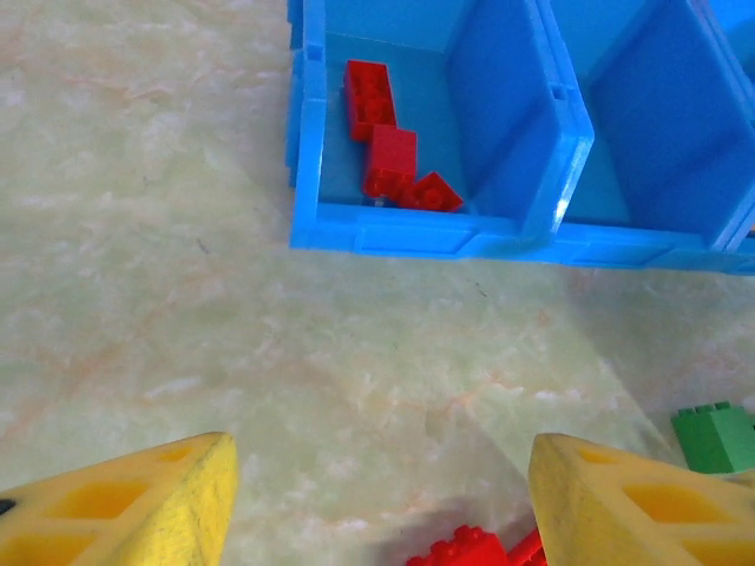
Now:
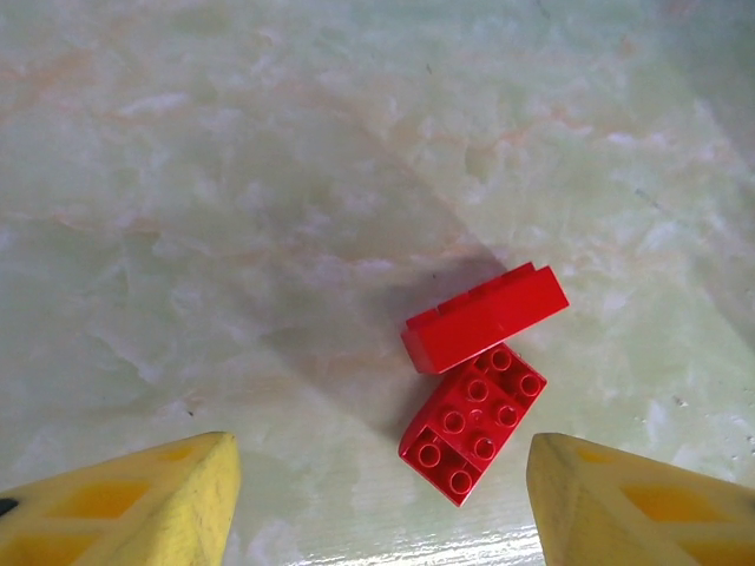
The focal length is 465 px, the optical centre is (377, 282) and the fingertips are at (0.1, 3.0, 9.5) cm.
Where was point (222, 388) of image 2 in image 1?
out of view
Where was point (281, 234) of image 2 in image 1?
[275, 500]
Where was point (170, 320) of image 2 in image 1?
out of view
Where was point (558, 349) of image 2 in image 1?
out of view
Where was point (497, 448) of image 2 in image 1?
out of view
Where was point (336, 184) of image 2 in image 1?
[321, 451]
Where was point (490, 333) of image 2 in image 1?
out of view
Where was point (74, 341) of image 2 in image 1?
out of view
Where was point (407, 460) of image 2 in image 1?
out of view
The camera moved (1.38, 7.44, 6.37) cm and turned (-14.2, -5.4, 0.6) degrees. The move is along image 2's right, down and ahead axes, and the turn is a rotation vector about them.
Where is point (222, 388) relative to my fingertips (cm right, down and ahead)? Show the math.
Same point in image 1: out of view, so can't triangulate
Depth by eye: about 19.3 cm
Right of the camera = (x - centre x) * depth / focal length = (222 - 377) * 19.3 / 465 = -6.4 cm
Down from the camera = (y - centre y) * depth / focal length = (388 - 282) * 19.3 / 465 = 4.4 cm
From the fingertips = (right, down, depth) - fingertips = (-6.4, 4.4, 19.3) - (0.1, 3.0, 9.5) = (-6.5, 1.4, 9.8) cm
Is that point where the fingertips would close? no
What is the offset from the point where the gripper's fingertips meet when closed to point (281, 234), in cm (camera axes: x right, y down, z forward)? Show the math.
Same point in image 1: (275, 500)
Lens distortion: small
With the camera's turn undone = (275, 500) rotated by (14.2, 5.4, -0.6) degrees = (328, 370)
Parallax in y = 370 - 234 = 136 px
Pixels from centre = 370 - 282 = 88 px
Depth = (focal length * move down - pixels from centre * move ahead) / parallax = (465 * 7.44 - 88 * 6.37) / 136 = (3459.6 - 560.56) / 136 = 2899.04 / 136 = 21.3 cm
Right of the camera = (x - centre x) * depth / focal length = (281 - 377) * 21.3 / 465 = -4.4 cm
Down from the camera = (y - centre y) * depth / focal length = (234 - 282) * 21.3 / 465 = -2.2 cm
From the fingertips = (right, down, depth) - fingertips = (-4.4, -2.2, 21.3) - (0.1, 3.0, 9.5) = (-4.5, -5.2, 11.8) cm
Is that point where the fingertips would close? no
